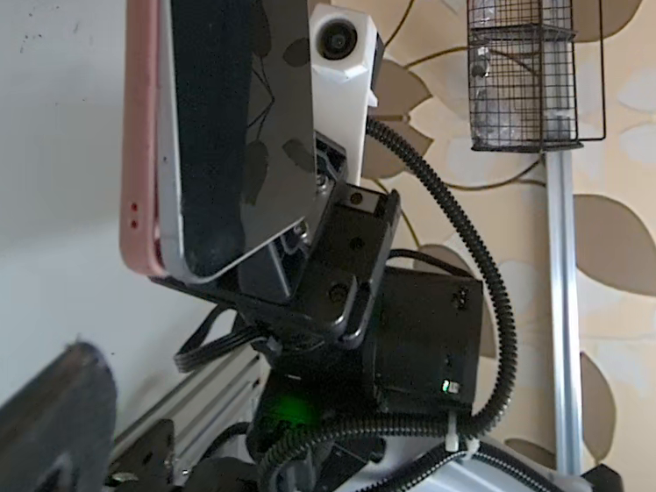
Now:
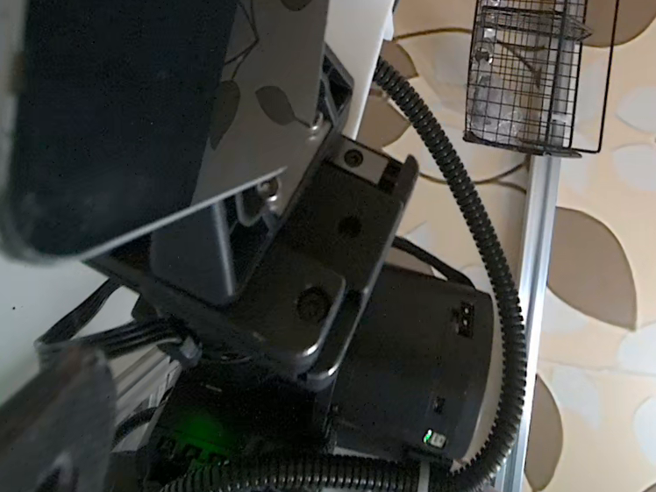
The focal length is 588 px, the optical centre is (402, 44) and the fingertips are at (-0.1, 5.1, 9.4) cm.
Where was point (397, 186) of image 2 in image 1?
[386, 212]
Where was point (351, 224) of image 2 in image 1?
[357, 242]
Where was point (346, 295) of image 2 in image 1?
[359, 285]
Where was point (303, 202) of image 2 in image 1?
[324, 233]
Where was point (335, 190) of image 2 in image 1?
[345, 222]
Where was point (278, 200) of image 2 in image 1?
[308, 235]
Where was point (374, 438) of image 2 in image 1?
[414, 397]
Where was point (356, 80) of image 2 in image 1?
[348, 147]
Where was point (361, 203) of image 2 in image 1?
[362, 227]
